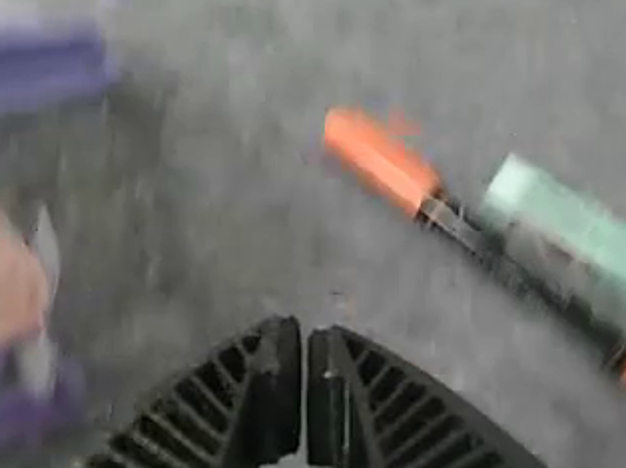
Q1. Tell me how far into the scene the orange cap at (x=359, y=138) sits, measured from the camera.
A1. 279 millimeters

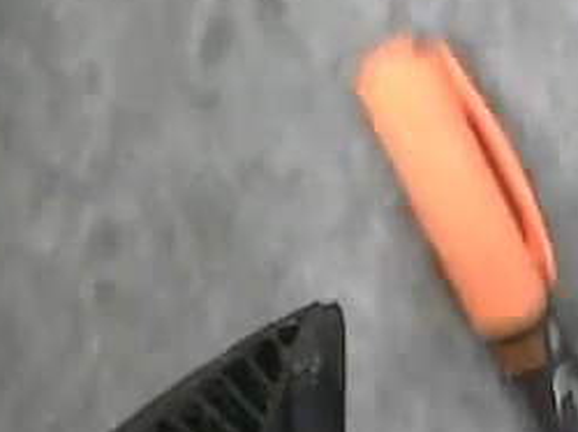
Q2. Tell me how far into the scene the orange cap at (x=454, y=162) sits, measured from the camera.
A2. 144 millimeters

